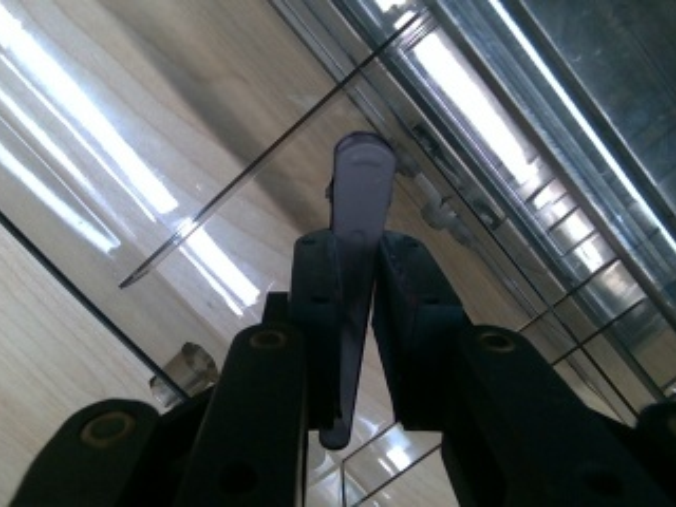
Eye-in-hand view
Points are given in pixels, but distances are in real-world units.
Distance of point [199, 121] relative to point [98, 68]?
Just about 1.6 inches.

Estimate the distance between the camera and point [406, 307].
About 3.1 inches.

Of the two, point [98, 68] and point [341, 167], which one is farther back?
Point [98, 68] is further away.

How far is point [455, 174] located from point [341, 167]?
Looks like 3.9 inches.

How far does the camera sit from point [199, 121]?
It's about 6.6 inches away.

